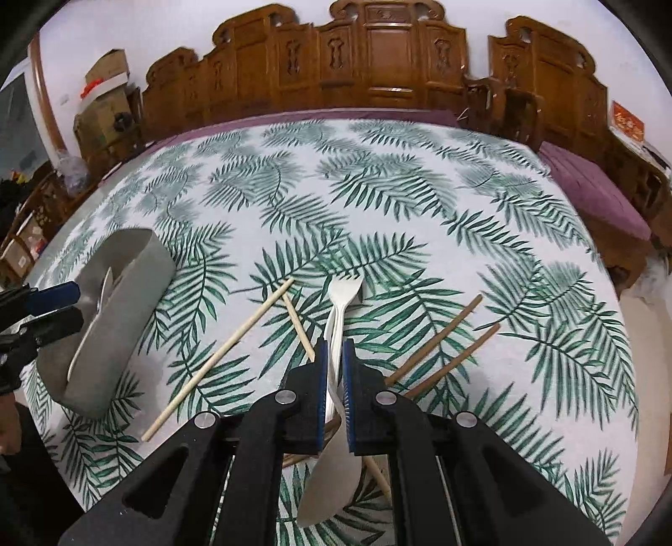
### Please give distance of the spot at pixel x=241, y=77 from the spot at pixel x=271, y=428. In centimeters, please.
about 157.3 centimeters

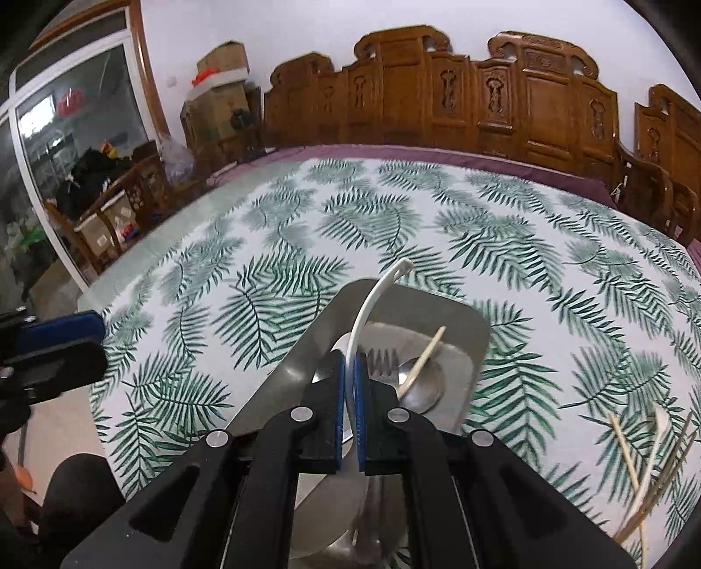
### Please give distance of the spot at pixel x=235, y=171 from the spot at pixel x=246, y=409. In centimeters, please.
about 150.2 centimeters

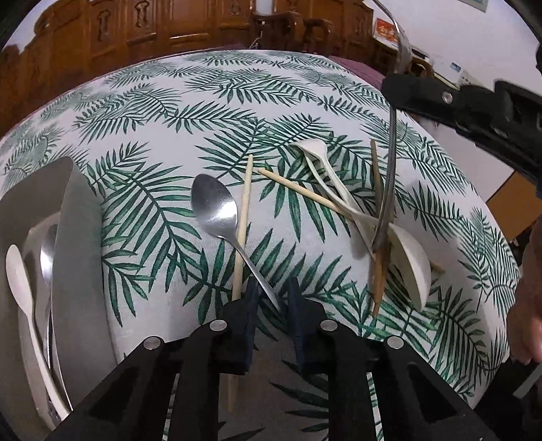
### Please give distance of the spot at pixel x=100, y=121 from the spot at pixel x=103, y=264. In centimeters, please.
about 23.8 centimeters

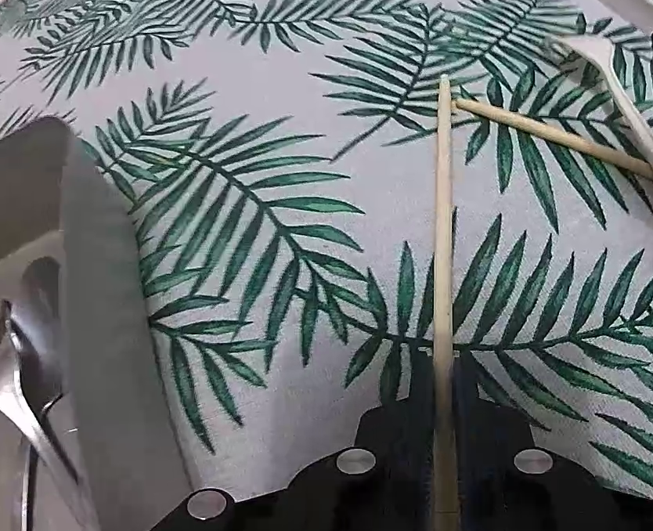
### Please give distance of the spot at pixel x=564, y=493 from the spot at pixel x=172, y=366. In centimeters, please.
about 12.6 centimeters

